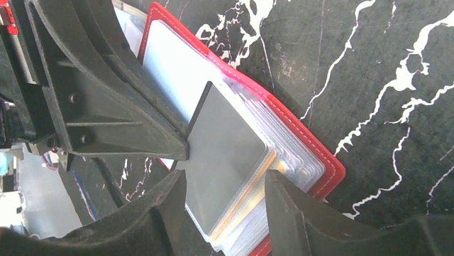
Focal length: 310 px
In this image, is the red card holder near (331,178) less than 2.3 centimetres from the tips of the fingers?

Nope.

